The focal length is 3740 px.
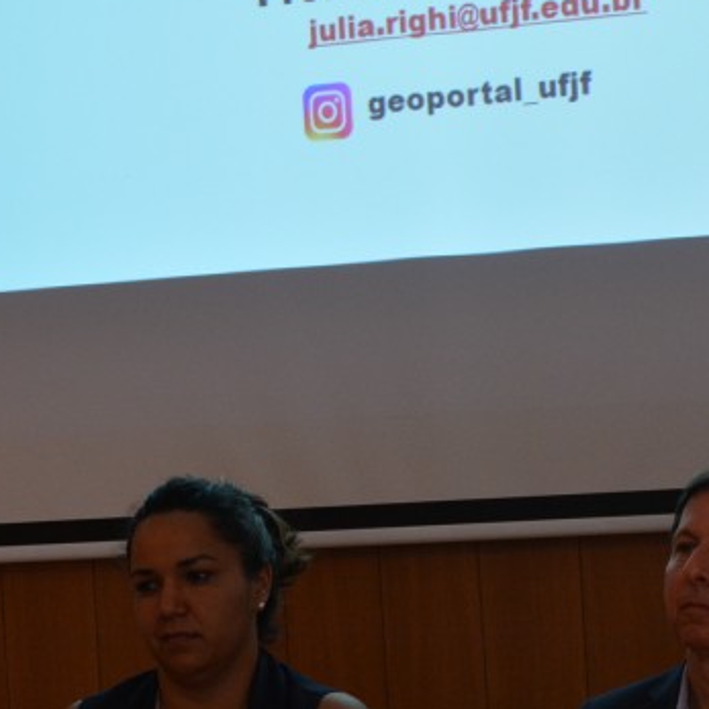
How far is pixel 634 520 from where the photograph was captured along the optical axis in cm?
606

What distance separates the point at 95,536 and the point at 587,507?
3.29ft

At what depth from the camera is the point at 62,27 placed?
667cm

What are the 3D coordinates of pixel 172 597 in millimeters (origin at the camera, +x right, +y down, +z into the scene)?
(-261, 349, 5352)

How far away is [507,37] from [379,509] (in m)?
0.83

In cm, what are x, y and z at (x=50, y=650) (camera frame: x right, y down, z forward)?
(-56, 55, 688)

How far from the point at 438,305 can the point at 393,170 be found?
24 centimetres

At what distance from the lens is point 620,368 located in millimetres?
6076

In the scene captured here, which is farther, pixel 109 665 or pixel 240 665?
pixel 109 665

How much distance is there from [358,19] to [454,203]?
36cm

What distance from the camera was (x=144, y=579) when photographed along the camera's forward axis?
17.9ft

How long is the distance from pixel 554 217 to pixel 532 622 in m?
0.71

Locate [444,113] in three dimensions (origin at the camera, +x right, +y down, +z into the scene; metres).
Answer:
(0.15, -0.40, 6.21)

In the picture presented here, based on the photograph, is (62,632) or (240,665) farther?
(62,632)

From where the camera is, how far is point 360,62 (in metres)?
6.29

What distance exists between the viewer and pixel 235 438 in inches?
255

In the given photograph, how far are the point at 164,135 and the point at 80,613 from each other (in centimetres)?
92

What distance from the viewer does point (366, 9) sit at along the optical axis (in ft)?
20.6

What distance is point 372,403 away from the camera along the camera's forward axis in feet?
20.8

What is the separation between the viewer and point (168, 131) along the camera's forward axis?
21.4 ft
